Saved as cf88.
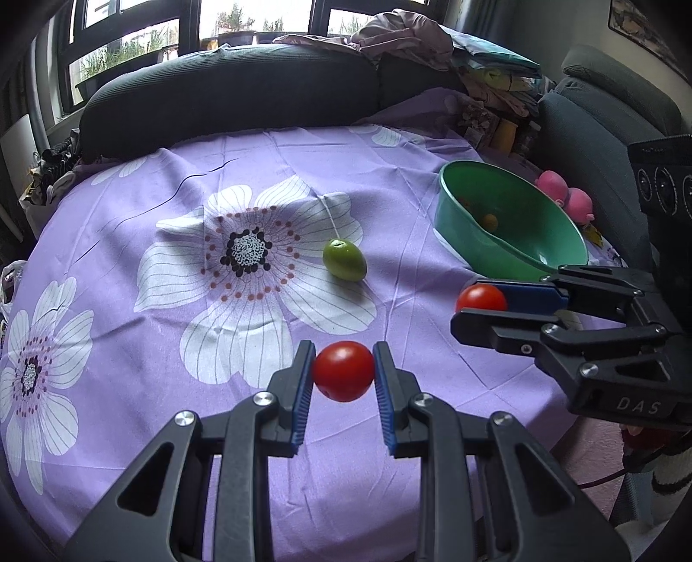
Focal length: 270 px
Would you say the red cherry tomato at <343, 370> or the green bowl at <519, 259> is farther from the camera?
green bowl
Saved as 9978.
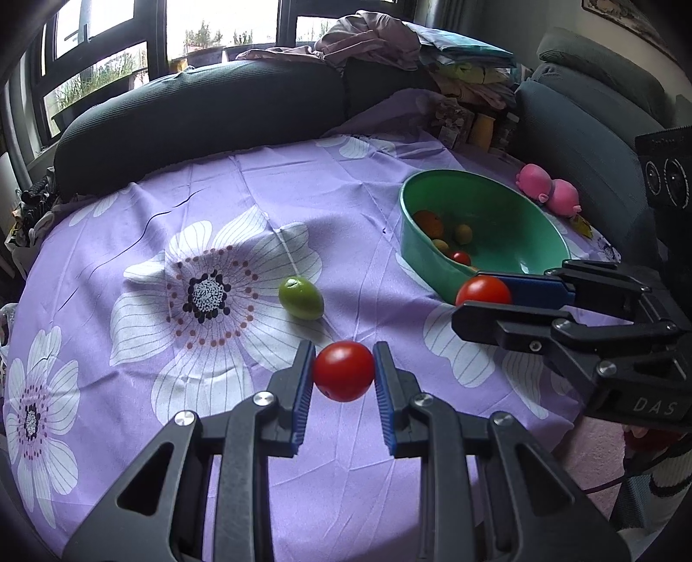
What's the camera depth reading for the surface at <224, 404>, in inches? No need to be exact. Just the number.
7
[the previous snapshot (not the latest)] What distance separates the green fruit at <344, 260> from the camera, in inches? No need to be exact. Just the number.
9
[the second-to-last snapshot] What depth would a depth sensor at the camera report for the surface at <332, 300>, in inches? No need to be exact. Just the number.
9
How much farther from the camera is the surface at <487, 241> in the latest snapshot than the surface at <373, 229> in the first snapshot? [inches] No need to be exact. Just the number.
2
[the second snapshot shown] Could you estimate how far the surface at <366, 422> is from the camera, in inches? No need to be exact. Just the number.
7
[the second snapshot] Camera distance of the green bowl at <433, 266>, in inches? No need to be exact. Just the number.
8
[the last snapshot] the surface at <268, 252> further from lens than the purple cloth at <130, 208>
No.
